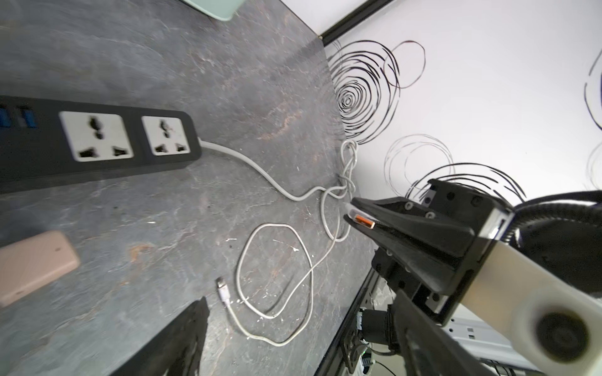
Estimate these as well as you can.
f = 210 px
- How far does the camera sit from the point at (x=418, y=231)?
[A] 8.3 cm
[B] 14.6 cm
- B
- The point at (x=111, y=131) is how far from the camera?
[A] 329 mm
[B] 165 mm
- B
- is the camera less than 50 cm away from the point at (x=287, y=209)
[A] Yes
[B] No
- A
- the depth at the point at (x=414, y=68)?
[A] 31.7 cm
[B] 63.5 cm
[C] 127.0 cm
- B
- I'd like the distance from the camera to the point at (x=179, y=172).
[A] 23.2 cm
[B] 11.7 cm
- A
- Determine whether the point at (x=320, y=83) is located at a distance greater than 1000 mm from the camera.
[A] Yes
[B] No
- B
